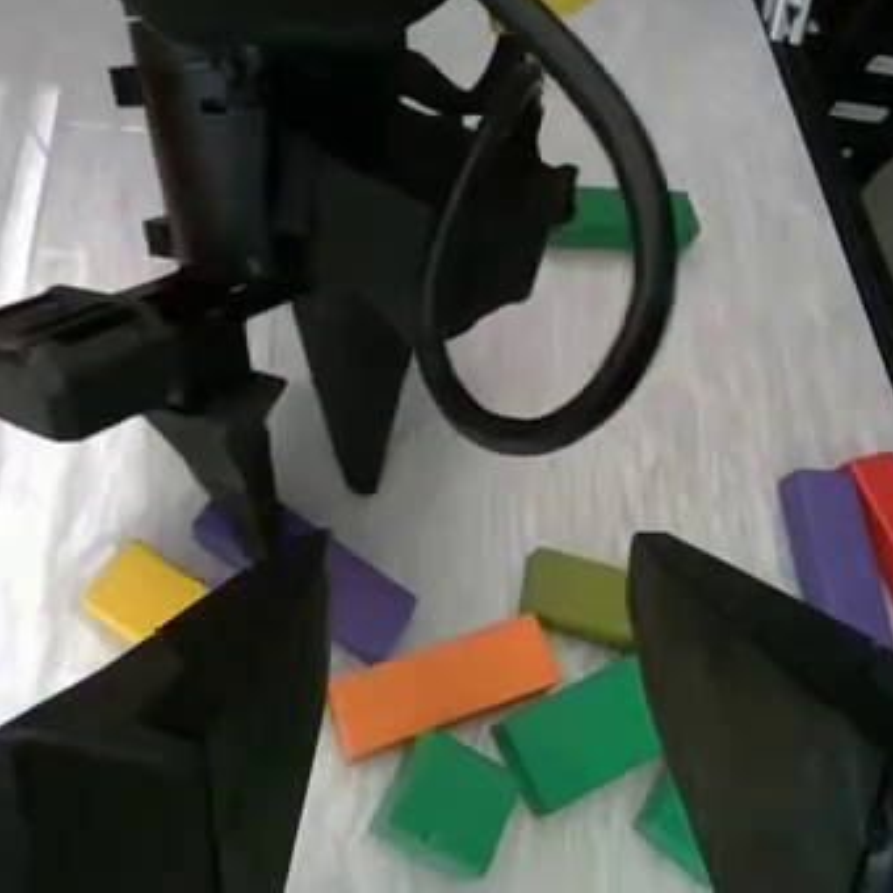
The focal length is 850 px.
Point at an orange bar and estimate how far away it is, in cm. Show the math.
Position in the image: (492, 668)
Edge pixels: (338, 721), (548, 646)
Size in pixels = sqrt((548 - 338)^2 + (721 - 646)^2) = 223 px
True size: about 7.2 cm
Depth = focal length * true size / size in pixels = 850 * 7.2 / 223 = 27.4 cm
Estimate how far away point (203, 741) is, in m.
0.060
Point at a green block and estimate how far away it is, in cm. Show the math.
Position in the image: (445, 810)
Edge pixels: (394, 777), (502, 831)
Size in pixels = sqrt((502 - 394)^2 + (831 - 777)^2) = 121 px
True size: about 3.3 cm
Depth = focal length * true size / size in pixels = 850 * 3.3 / 121 = 23.2 cm
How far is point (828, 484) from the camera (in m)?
0.326
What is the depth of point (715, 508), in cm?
33.1
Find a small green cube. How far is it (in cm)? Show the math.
Position in the image: (573, 594)
Edge pixels: (571, 633), (591, 559)
Size in pixels = sqrt((591 - 571)^2 + (633 - 559)^2) = 77 px
True size: about 2.6 cm
Depth = focal length * true size / size in pixels = 850 * 2.6 / 77 = 28.7 cm
